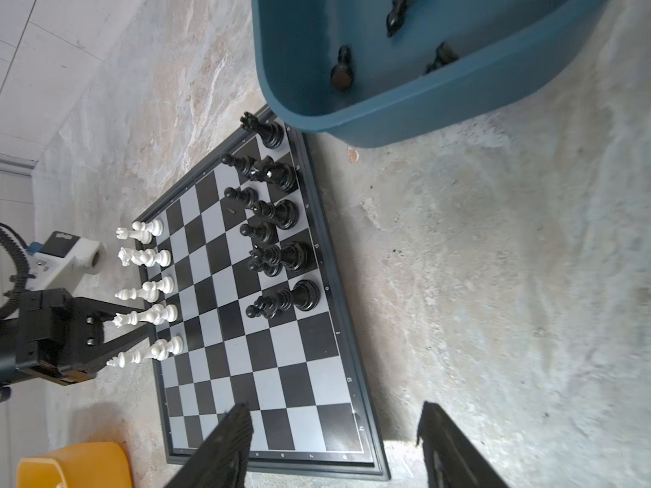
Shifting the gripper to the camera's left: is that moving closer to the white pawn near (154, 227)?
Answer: yes
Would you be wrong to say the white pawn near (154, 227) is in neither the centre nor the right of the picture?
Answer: no
